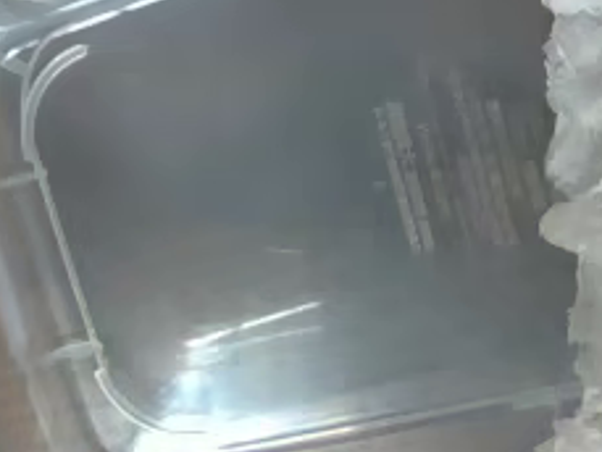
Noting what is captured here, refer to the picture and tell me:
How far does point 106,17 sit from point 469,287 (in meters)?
0.107

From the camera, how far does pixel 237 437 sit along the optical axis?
22.2 centimetres

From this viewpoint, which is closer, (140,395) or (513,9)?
(513,9)

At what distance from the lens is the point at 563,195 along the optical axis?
182mm

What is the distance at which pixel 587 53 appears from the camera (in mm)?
178

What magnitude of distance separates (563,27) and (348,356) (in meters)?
0.090

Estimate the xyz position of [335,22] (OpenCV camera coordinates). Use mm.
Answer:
(7, -47, 197)

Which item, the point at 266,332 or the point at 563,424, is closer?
the point at 563,424

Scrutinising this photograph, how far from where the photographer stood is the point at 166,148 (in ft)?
0.673

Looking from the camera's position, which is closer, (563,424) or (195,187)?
(563,424)

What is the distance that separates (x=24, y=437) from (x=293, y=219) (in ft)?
0.309

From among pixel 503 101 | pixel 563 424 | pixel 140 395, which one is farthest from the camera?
pixel 140 395

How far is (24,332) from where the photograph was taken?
0.218 m

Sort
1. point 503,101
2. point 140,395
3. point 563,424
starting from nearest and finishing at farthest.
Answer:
point 563,424
point 503,101
point 140,395

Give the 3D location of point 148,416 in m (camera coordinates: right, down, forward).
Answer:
(-0.040, 0.049, 0.222)

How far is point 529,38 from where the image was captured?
0.642 ft

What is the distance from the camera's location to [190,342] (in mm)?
216

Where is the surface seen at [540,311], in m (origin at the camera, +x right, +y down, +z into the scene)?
(0.054, 0.019, 0.210)

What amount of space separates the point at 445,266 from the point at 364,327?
0.024 m

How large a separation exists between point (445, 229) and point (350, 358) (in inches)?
1.54

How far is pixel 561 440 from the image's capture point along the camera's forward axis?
17.8 centimetres

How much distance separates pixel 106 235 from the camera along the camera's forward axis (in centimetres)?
21.1
